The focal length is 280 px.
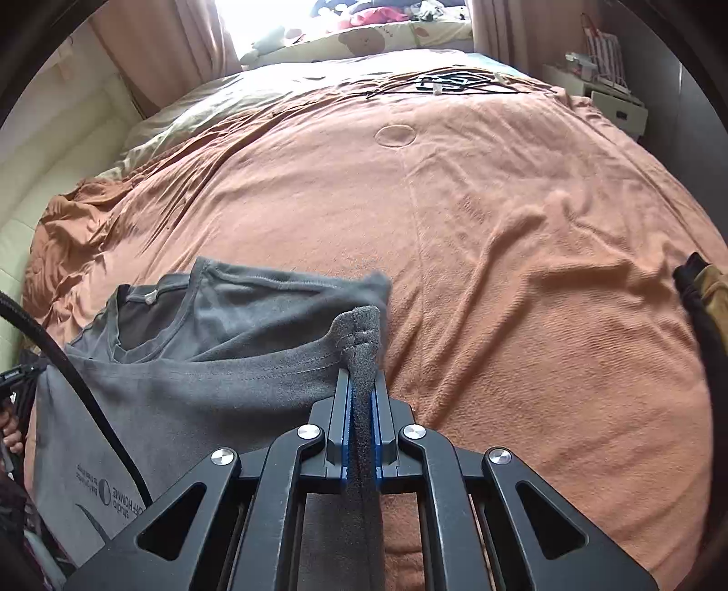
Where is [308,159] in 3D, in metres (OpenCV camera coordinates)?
(-0.068, -0.180, 0.323)

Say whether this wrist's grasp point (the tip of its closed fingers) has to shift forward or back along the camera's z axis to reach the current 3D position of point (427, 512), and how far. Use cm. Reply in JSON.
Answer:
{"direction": "back", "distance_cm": 7.6}

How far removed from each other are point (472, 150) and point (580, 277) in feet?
0.606

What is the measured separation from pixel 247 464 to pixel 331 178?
0.281 metres

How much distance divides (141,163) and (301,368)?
941 millimetres

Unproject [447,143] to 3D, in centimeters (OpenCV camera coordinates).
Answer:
(9.3, -17.7, 27.4)

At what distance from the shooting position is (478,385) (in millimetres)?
144

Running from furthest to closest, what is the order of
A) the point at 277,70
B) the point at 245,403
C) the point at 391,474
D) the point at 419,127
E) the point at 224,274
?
the point at 277,70 > the point at 419,127 > the point at 224,274 > the point at 245,403 > the point at 391,474

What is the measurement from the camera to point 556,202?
19.5cm

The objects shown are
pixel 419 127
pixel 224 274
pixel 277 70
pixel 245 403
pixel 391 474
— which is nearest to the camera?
pixel 391 474

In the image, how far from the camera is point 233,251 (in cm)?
26.4

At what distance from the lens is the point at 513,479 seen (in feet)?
0.183

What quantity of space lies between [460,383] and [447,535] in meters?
0.110

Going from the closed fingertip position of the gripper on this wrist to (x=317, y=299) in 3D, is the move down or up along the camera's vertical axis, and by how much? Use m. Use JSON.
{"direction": "up", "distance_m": 0.040}

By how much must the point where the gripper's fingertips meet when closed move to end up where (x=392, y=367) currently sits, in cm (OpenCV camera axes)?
(1.6, -0.1, 3.3)

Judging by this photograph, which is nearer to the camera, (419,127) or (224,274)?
(224,274)

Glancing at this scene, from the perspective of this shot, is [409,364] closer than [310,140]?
Yes

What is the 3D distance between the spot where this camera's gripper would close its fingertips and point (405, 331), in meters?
0.052

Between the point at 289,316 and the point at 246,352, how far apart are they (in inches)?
1.43

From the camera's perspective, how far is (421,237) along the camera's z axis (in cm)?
20.8

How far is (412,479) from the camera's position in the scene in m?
0.067

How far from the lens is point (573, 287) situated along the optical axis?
14.8 cm

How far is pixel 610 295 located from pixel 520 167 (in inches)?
6.35

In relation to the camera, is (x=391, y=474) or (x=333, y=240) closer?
(x=391, y=474)

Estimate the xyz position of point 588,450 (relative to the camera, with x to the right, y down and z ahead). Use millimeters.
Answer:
(112, 72, 97)

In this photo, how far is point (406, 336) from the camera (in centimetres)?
16.9

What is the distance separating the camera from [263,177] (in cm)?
32.9
